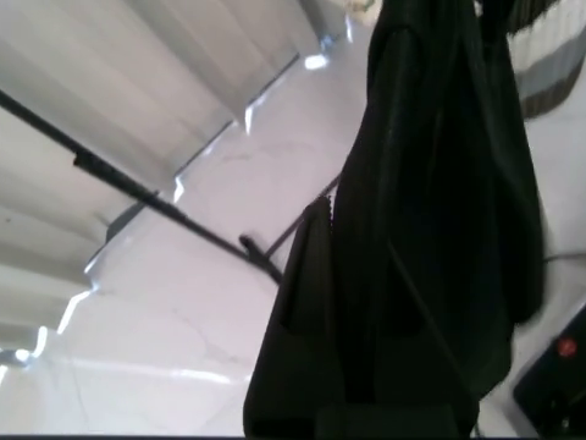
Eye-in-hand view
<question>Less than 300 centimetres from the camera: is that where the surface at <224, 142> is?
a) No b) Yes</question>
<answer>b) Yes</answer>
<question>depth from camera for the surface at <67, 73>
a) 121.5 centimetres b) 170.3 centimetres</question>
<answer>a) 121.5 centimetres</answer>
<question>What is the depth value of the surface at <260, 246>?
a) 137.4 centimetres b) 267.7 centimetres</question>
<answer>a) 137.4 centimetres</answer>
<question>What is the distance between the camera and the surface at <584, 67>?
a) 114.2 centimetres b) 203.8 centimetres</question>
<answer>a) 114.2 centimetres</answer>
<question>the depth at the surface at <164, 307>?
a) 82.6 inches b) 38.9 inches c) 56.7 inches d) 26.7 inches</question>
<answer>c) 56.7 inches</answer>
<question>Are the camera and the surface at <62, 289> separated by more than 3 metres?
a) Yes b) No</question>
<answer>b) No</answer>
